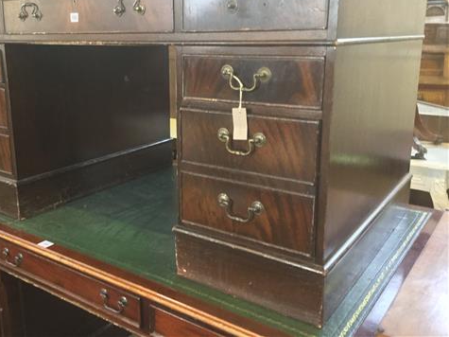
If I drew a straight line from the drawer front at 92,11 to the dark wooden panel at 367,133, how long would it be?
A. 1.89m
B. 1.06m
C. 0.60m
Answer: C
